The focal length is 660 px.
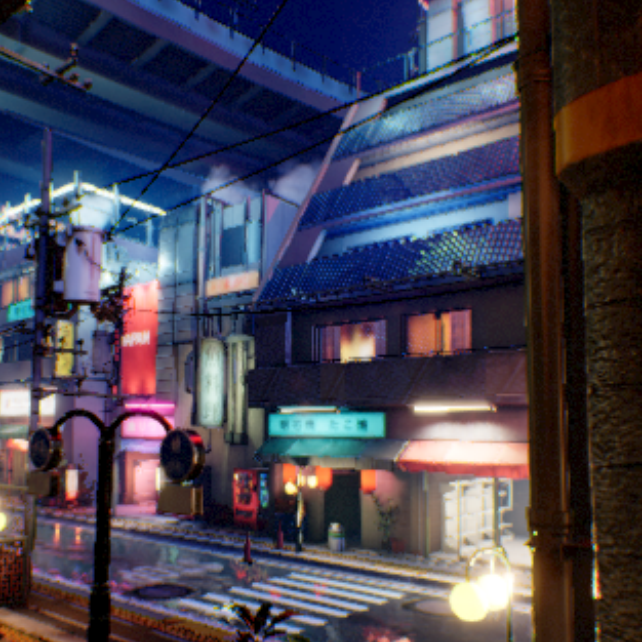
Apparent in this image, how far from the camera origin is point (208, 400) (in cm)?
2434

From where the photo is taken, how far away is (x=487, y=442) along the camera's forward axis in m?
17.4

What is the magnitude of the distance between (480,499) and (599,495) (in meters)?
19.2

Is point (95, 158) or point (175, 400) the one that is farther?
point (95, 158)

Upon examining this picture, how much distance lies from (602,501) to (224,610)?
11142mm

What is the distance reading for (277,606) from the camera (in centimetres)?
1323

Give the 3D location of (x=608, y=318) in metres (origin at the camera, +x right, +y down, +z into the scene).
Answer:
(1.40, 0.00, 3.42)

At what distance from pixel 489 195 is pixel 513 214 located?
941 millimetres

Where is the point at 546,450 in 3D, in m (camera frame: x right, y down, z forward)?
(1.24, 0.73, 3.76)

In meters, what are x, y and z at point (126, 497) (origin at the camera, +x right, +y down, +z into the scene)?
(-9.06, 8.20, 29.10)

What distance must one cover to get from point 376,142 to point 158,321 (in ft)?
37.4

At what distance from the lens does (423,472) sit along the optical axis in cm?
1866

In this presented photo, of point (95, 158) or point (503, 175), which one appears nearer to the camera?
point (503, 175)

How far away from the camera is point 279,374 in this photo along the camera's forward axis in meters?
20.2

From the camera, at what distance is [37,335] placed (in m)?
13.5

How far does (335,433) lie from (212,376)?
22.1 feet

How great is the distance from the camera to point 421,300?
19245mm

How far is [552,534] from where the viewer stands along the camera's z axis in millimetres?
3672

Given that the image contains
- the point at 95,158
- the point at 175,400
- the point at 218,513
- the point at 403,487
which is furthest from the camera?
the point at 95,158

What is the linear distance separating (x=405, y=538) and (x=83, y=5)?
1197 inches

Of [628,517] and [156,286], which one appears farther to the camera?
[156,286]

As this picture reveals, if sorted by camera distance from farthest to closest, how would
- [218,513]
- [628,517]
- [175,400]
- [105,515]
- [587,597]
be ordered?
[175,400]
[218,513]
[105,515]
[587,597]
[628,517]

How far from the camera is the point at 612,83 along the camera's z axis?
3.50 meters
